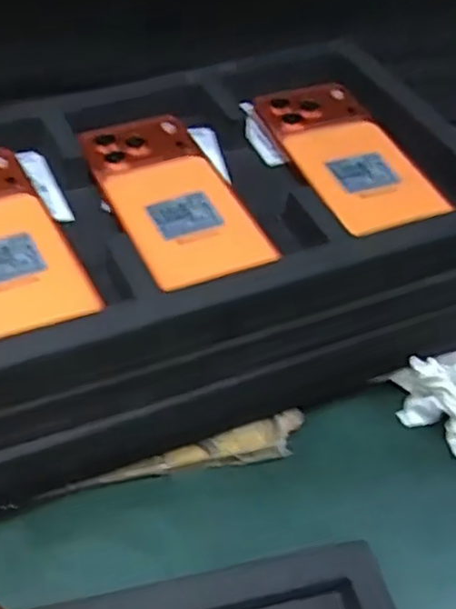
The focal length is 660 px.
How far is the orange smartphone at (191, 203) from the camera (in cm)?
40.8
